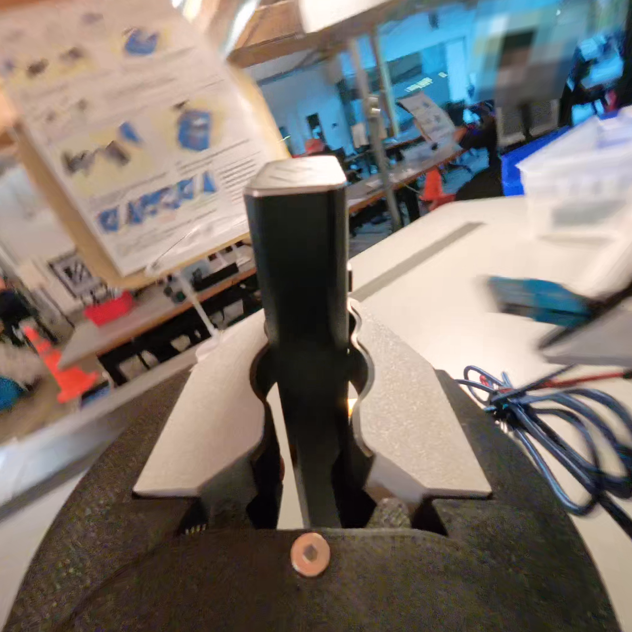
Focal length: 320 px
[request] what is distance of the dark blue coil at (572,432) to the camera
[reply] 20.9cm
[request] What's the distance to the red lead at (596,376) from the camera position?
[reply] 24.4cm
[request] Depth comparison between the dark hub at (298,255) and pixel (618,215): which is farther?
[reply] Pixel (618,215)
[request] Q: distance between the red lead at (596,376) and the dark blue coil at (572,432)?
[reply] 6.4cm
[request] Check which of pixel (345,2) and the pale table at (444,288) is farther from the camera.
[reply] Pixel (345,2)
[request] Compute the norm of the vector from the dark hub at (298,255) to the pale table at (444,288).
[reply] 41.4cm
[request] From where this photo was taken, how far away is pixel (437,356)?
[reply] 33.1cm
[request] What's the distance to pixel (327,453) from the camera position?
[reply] 11.0cm
